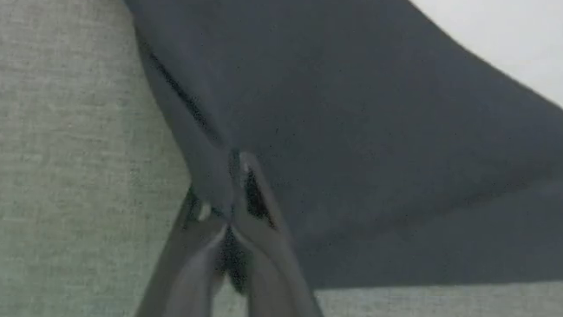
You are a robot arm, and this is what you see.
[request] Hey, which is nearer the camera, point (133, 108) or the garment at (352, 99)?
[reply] point (133, 108)
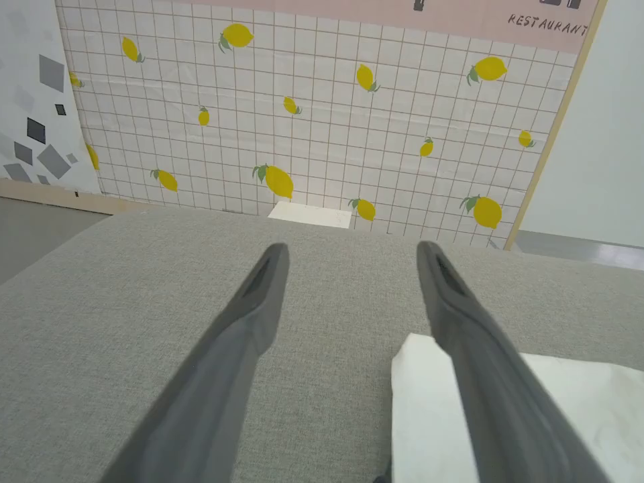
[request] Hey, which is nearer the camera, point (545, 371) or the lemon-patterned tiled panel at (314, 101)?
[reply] point (545, 371)
